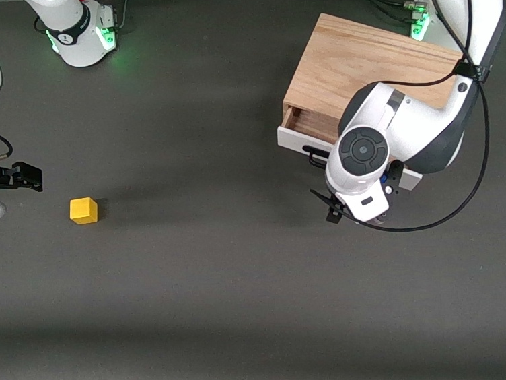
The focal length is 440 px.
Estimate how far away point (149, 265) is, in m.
1.06
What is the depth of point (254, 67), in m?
1.23
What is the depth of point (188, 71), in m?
1.24
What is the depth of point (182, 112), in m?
1.20
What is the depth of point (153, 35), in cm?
129.4
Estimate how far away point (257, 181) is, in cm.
112.3
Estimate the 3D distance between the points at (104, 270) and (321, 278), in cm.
51.9
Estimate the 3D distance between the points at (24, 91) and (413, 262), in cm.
114.2
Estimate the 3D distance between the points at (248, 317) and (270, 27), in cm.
80.9
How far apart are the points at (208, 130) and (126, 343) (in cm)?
56.6
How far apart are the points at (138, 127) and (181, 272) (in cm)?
41.8
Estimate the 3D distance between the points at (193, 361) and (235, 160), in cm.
49.6
